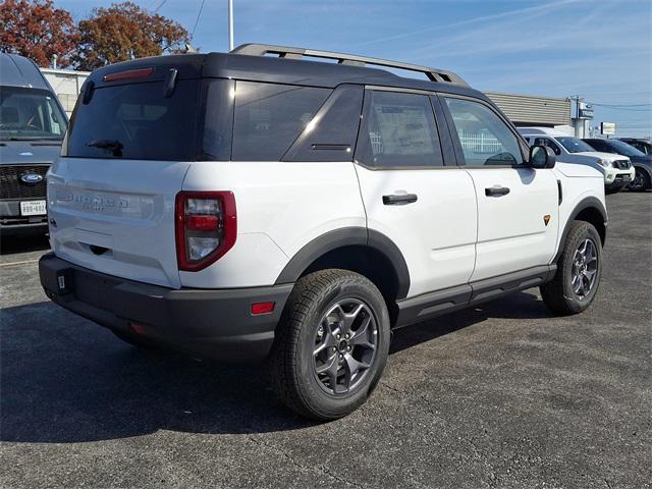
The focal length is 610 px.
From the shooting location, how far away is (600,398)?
3.63m

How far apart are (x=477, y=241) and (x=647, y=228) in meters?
8.35

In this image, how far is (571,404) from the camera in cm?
355

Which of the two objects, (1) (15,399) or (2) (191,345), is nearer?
(2) (191,345)

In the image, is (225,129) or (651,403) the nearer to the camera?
(225,129)

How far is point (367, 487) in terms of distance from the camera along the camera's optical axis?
2.69 metres

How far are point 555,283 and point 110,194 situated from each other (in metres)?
3.71

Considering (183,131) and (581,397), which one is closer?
(183,131)

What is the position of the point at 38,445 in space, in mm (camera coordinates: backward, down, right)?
(-3070, 1015, -1452)

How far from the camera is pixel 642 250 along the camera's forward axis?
8.78 metres

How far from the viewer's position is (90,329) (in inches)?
192

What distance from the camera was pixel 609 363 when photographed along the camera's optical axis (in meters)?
4.23

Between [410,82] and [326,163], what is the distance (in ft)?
3.44

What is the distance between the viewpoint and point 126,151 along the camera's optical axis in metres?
3.28

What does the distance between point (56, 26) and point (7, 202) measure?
102ft

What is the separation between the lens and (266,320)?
118 inches

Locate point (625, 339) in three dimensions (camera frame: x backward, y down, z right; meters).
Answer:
(-4.73, 0.74, 2.32)

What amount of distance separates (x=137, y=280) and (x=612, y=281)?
18.1ft

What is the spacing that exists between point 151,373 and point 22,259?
4.50 metres

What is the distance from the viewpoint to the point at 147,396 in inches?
144

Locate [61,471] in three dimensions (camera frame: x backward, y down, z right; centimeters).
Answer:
(-283, 105, -123)
